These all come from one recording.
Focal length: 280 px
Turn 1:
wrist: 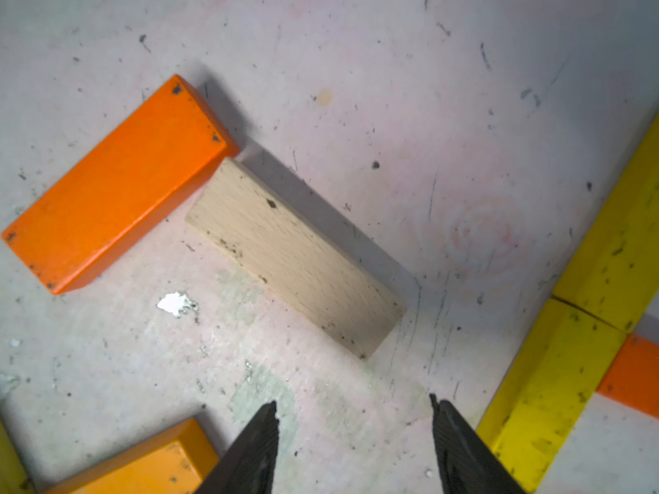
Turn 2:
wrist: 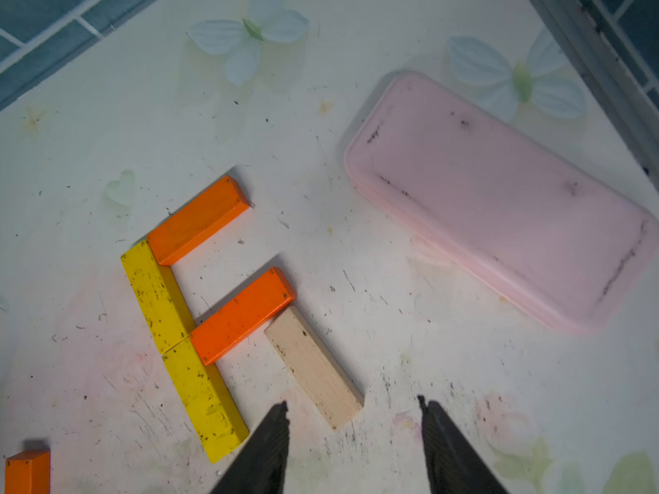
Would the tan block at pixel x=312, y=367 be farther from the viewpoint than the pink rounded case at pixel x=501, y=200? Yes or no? Yes.
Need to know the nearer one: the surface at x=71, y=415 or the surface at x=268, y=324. The surface at x=268, y=324 is closest.
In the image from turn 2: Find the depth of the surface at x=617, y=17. 0.207 meters.
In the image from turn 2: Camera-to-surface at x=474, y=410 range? I'd estimate 0.190 meters.
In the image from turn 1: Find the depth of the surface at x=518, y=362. Roughly 0.121 meters from the viewpoint.
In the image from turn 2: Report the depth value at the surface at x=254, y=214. Depth: 0.250 meters.
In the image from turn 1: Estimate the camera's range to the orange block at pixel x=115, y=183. That's 0.111 meters.
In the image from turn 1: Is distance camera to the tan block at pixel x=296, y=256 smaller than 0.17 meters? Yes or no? Yes.
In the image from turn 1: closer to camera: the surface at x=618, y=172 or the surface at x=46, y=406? The surface at x=618, y=172 sits closer.
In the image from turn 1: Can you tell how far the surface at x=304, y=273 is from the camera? Roughly 0.111 meters.
